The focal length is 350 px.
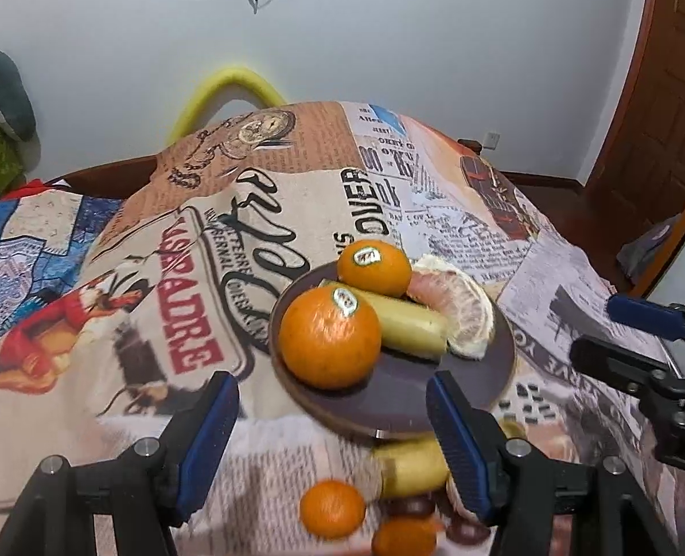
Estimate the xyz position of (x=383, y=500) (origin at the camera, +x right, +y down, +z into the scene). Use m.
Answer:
(0.024, 0.128, 0.173)

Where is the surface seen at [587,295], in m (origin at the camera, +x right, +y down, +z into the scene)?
(0.298, 0.019, 0.353)

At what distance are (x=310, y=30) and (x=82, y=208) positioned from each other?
1.006 meters

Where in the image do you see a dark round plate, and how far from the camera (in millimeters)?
(393,393), 237 millimeters

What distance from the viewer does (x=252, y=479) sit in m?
0.181

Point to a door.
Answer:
(677, 90)

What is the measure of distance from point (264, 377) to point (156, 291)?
0.392 ft

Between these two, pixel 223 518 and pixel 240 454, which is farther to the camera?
pixel 240 454

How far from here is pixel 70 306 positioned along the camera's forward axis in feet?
0.826

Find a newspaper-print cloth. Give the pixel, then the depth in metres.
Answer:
(276, 216), 0.396 metres

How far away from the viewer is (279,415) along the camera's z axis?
0.705 ft

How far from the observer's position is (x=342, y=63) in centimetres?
121.0

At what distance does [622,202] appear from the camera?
159.2 cm

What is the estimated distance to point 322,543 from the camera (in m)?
0.158

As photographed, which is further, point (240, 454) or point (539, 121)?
point (539, 121)

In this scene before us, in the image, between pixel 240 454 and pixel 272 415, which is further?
pixel 272 415

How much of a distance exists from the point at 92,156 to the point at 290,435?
1.519 meters

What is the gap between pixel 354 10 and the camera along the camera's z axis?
41.58 inches

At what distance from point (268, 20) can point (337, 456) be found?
1356 millimetres

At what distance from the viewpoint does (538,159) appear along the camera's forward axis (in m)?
1.792

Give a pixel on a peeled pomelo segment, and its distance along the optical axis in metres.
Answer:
(462,308), 0.277 metres
